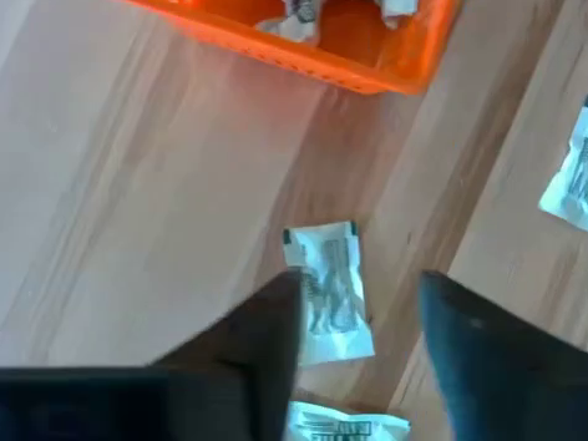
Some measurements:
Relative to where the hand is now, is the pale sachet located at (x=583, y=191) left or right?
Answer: Right
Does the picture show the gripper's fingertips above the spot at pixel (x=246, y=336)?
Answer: Yes
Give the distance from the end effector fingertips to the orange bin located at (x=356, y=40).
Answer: Approximately 0.129 meters
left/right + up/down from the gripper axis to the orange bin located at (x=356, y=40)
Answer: Right: 0.002 meters and up: 0.070 meters
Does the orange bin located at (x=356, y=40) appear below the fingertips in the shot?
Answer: No
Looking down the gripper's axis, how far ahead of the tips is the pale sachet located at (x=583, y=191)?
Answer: Approximately 0.091 meters
